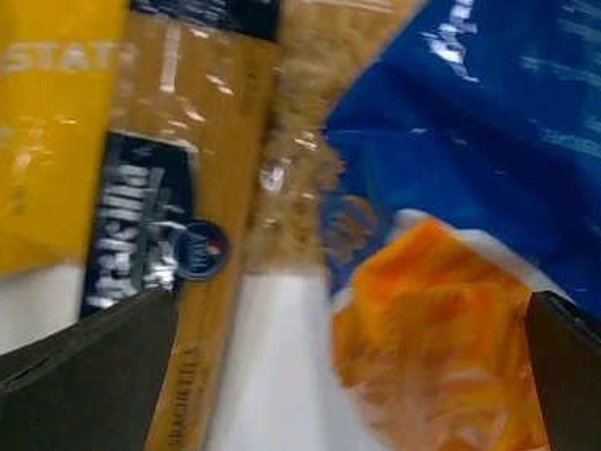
The horizontal offset in the image from the tool tip to the big yellow bag at column 46, row 26 is 17 centimetres to the left.
Counting only the direction the gripper points, the big yellow bag at column 46, row 26 is ahead of the jaw tips by 21 centimetres.
